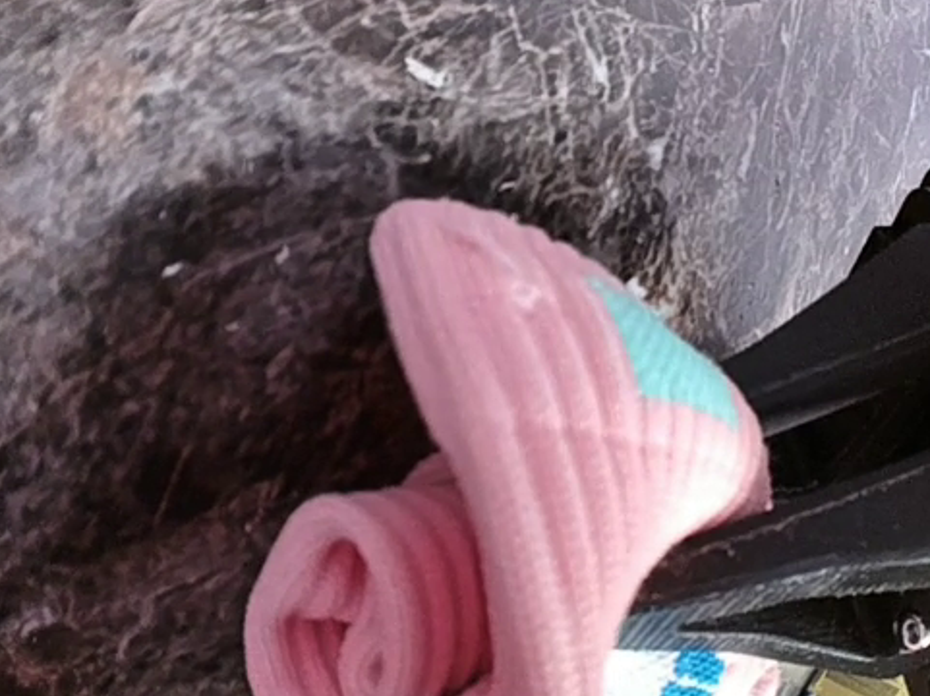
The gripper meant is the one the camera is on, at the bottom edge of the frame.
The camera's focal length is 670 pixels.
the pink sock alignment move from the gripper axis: Left: 6 mm / up: 37 mm
